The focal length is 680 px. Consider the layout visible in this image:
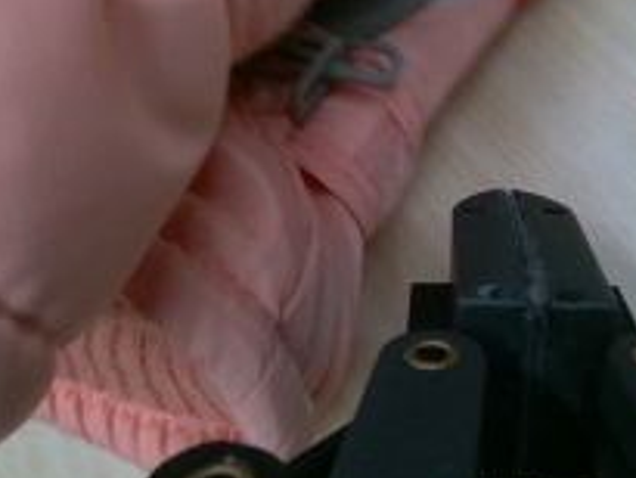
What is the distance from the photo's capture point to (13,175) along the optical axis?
8.2cm

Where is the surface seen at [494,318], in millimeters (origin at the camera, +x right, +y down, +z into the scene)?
(20, 9, 74)

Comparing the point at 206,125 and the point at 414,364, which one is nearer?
the point at 414,364

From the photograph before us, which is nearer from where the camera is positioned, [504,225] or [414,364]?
[414,364]

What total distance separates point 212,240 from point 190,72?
2.3cm

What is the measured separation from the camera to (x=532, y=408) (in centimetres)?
7.6

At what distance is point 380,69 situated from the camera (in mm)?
112

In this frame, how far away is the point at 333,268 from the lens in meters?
0.101

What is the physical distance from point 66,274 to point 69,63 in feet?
0.091

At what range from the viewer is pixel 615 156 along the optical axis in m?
0.119

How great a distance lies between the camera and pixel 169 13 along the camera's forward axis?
0.269ft

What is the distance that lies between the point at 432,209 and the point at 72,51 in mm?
64

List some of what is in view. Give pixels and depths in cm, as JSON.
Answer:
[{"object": "pink cuff", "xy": [169, 290], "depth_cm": 9.4}]

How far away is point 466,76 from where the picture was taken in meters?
0.135

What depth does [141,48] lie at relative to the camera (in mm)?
82

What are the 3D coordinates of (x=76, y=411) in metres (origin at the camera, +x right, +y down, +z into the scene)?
(-0.037, 0.027, 0.115)

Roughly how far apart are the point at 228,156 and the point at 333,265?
0.071 ft
